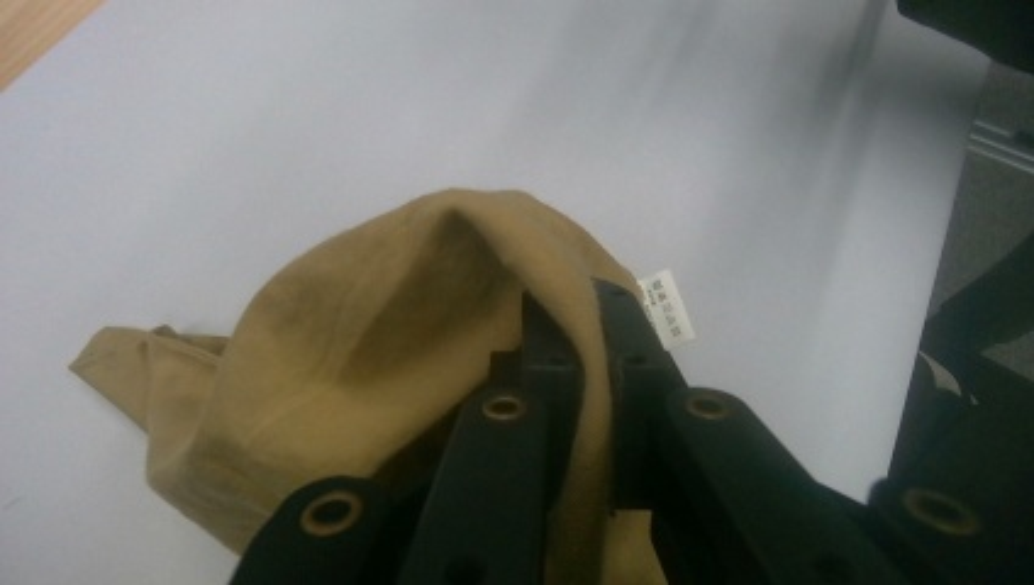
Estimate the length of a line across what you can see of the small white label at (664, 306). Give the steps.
Physical size ≈ 3.5 cm
Opposite edges: (652, 276), (679, 341)
Apparent size = √((679 − 652)² + (341 − 276)²) = 70 px
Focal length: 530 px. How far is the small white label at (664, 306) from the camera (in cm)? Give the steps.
Distance = focal length × physical size ÷ apparent size = 530 × 3.5 ÷ 70 = 26.5 cm
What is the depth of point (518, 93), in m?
0.306
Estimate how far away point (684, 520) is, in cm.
6.5
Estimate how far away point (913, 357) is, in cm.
25.6
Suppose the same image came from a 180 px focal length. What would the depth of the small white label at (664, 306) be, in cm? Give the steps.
Distance = focal length × physical size ÷ apparent size = 180 × 3.5 ÷ 70 = 9.0 cm
